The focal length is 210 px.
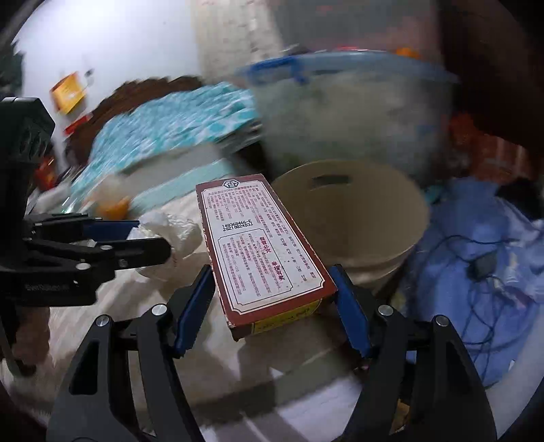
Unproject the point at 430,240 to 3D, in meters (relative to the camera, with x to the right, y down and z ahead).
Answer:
(0.358, 0.047, 0.376)

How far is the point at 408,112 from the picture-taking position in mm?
248

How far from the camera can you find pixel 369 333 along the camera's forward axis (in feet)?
0.207

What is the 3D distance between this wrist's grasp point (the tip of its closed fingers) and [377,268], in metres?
0.130

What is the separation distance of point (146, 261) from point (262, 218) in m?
0.083

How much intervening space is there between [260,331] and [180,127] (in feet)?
3.123

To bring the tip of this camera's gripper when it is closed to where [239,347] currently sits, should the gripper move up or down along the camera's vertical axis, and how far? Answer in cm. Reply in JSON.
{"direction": "down", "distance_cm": 5.0}

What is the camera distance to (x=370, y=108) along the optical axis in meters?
0.255

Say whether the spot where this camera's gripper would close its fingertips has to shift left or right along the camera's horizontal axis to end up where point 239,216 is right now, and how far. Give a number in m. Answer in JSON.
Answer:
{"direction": "left", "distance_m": 0.022}

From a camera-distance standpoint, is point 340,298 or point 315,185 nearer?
point 340,298

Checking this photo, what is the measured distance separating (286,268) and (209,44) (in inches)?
96.12

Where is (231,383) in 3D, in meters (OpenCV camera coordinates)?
(-0.026, 0.105, 0.102)

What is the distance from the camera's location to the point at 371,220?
342 mm

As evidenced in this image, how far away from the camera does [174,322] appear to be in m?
0.068

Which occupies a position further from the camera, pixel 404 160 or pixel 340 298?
pixel 404 160

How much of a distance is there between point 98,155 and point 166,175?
1.690 meters

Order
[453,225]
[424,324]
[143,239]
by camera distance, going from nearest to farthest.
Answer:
[424,324] → [143,239] → [453,225]

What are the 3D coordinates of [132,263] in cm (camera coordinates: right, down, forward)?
(-8.7, 2.8, 10.8)

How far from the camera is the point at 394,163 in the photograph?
0.309 metres

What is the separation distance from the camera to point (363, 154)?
31.8 cm

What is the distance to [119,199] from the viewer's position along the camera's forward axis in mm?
264

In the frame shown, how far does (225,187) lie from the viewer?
6.19 inches

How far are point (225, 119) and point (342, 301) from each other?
0.682 metres

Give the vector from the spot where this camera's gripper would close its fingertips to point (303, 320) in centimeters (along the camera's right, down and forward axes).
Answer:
(2.0, 3.2, 0.1)

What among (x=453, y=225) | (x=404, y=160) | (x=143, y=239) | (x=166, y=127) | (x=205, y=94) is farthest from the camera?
(x=205, y=94)

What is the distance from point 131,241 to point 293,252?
0.328 ft

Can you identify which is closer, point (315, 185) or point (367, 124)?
point (367, 124)
